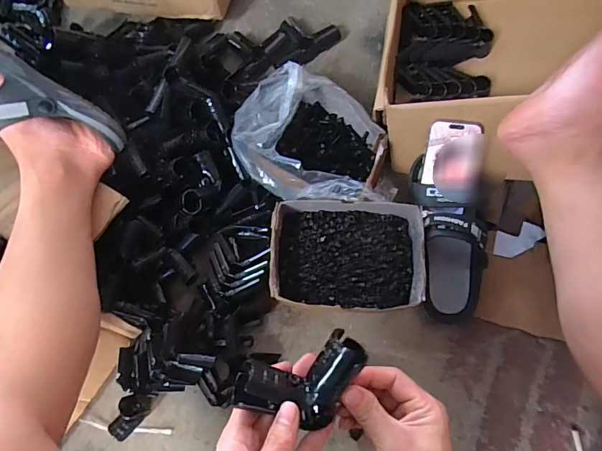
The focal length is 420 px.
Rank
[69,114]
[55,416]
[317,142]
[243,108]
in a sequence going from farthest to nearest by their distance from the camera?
[317,142], [243,108], [69,114], [55,416]

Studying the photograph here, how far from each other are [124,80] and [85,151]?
147 mm

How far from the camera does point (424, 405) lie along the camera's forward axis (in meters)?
0.34

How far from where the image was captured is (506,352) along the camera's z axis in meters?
0.62

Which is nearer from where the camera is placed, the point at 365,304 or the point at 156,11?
the point at 365,304

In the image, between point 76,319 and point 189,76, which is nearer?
point 76,319

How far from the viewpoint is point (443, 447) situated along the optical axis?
0.32 metres

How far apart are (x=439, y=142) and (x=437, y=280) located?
205 mm

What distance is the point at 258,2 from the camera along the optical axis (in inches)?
31.81

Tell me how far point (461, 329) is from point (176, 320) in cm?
41.8

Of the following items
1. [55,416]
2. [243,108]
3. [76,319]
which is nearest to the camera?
[55,416]

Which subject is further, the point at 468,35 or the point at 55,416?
the point at 468,35

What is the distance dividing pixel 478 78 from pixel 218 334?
547 mm

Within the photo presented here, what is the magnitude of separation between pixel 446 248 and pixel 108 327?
507 millimetres

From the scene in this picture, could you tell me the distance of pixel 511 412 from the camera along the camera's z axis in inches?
23.60

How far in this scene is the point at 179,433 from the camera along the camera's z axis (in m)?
0.61

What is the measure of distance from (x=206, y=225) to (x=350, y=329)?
0.27 metres

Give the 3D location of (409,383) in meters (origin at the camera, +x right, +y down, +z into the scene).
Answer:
(0.092, 0.133, 0.352)

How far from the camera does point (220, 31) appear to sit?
0.78 m

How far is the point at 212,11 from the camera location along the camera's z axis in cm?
73.0

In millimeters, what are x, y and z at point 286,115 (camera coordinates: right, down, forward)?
(-21, -159, 598)

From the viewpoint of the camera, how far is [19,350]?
410 millimetres

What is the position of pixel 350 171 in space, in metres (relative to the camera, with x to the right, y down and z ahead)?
(0.082, -0.089, 0.692)
